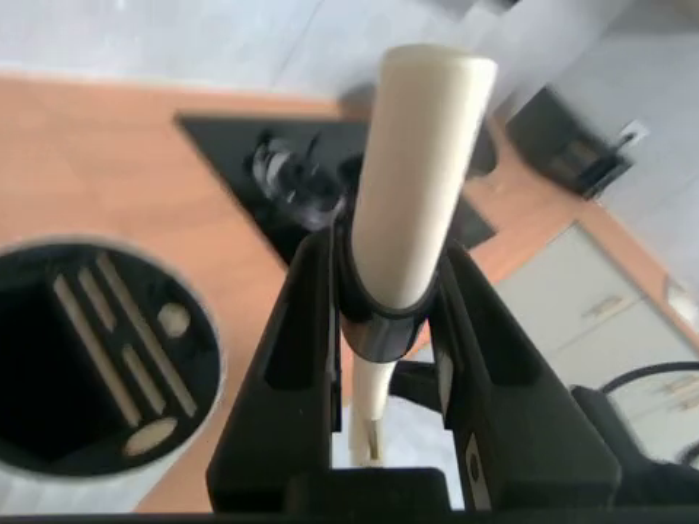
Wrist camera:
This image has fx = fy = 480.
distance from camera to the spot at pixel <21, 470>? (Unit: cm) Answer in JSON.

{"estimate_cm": 18}

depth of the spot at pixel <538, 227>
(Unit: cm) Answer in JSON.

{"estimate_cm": 137}

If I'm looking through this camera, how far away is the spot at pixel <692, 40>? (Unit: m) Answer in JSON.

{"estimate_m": 1.57}

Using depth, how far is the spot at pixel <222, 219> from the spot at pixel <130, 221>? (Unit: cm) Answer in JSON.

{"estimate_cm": 13}

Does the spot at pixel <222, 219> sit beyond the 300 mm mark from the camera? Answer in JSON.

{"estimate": true}

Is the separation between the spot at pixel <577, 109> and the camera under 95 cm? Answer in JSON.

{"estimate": false}

